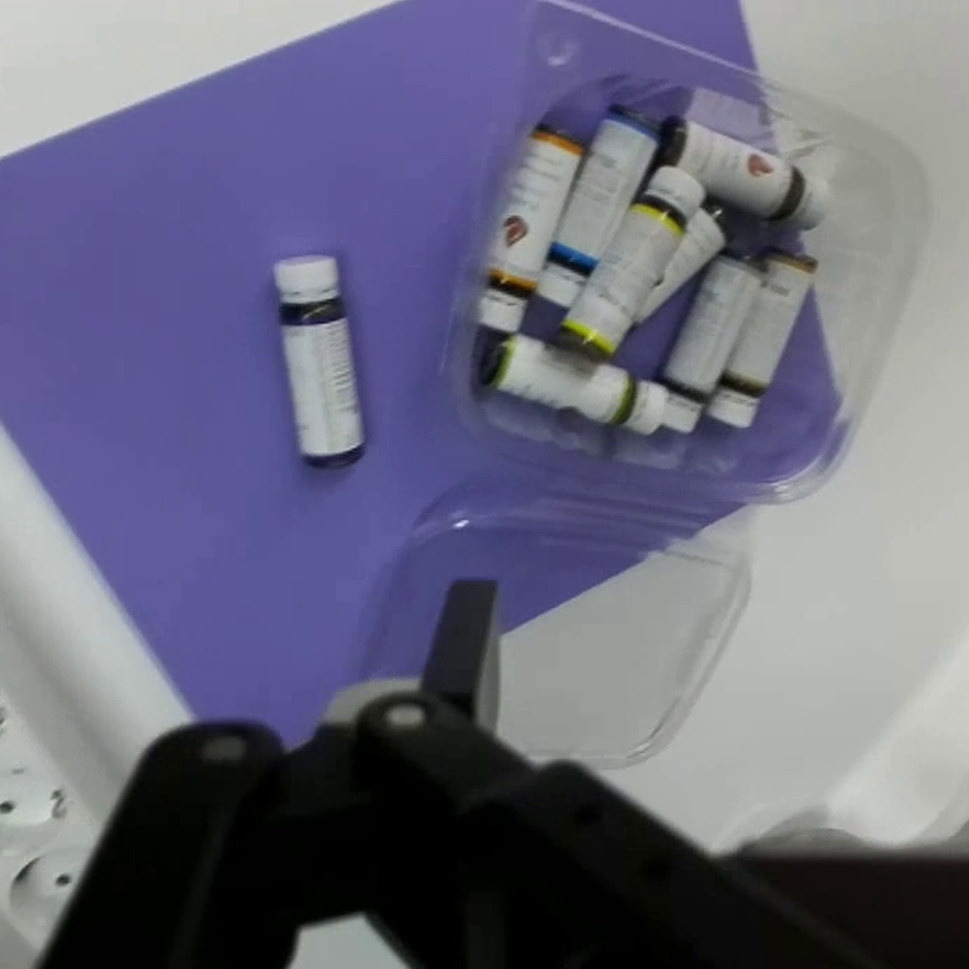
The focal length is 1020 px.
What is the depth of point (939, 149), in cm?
47.6
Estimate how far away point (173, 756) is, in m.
0.105
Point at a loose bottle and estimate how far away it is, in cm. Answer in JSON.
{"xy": [325, 371], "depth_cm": 38.2}
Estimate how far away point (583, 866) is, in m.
0.085
